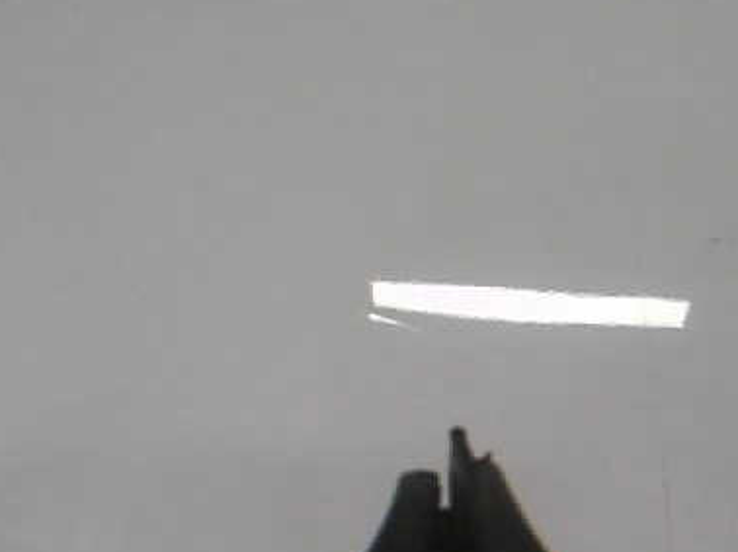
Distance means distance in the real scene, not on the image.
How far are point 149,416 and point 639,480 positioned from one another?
17.7 cm

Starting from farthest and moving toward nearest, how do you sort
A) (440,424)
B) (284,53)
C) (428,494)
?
(284,53)
(440,424)
(428,494)

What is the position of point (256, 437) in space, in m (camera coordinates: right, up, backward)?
(-0.040, -0.058, -0.351)

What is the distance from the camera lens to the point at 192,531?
0.349 meters

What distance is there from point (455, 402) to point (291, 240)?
8.5cm

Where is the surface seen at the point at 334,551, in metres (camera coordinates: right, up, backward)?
(-0.012, -0.097, -0.342)

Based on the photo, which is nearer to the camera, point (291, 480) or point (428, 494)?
point (428, 494)

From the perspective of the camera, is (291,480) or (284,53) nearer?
(291,480)

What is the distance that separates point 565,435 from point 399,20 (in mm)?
169

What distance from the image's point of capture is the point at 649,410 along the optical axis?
1.109 feet

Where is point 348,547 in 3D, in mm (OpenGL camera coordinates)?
(-7, -96, -342)

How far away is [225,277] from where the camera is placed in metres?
0.360

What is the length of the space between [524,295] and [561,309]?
0.047 feet

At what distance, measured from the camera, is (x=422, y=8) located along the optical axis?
14.55 inches

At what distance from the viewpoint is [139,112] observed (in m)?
0.374

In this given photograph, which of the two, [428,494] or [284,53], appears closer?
[428,494]

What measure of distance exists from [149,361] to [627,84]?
20.6 cm

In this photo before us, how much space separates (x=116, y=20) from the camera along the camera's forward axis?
1.247ft

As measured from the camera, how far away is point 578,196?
353 mm

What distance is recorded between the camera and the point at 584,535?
0.333m

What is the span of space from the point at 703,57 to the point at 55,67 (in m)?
0.247

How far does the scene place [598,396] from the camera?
13.40 inches

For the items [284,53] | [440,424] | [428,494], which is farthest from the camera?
[284,53]
